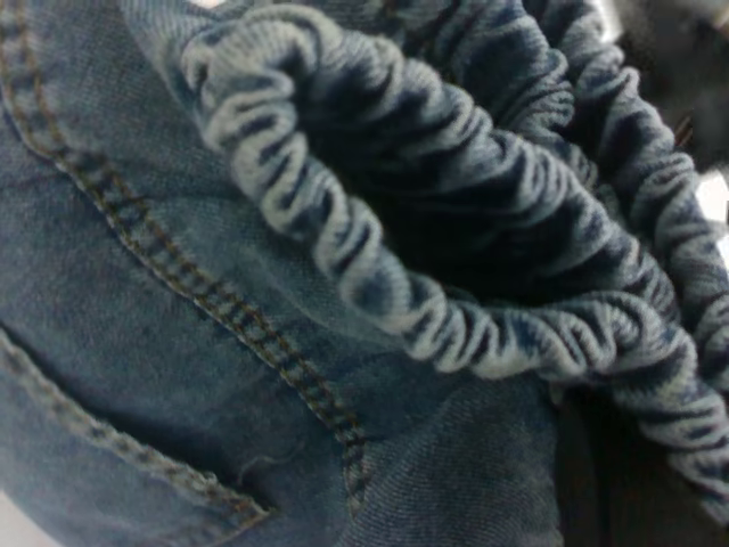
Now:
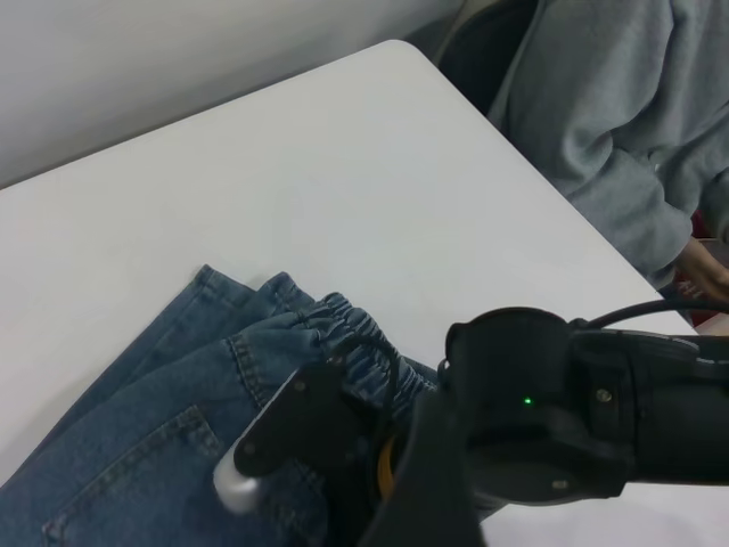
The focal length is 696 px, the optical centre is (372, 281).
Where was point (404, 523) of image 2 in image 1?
on the gripper
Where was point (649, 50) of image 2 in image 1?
out of view
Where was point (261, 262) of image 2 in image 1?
out of view
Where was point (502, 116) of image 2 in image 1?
out of view
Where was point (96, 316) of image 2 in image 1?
out of view
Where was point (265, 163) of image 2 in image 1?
out of view
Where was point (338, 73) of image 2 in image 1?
out of view
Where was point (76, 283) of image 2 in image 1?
out of view
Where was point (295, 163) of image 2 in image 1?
out of view
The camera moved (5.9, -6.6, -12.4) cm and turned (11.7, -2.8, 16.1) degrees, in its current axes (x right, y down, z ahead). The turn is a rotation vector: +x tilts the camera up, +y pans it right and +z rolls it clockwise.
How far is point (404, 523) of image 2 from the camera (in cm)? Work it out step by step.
Match in image 1: it moves with the camera, so can't triangulate
Estimated depth ≈ 8.6 cm
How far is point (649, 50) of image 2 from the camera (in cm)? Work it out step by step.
Match in image 1: out of view, so can't triangulate
Estimated depth ≈ 72.5 cm
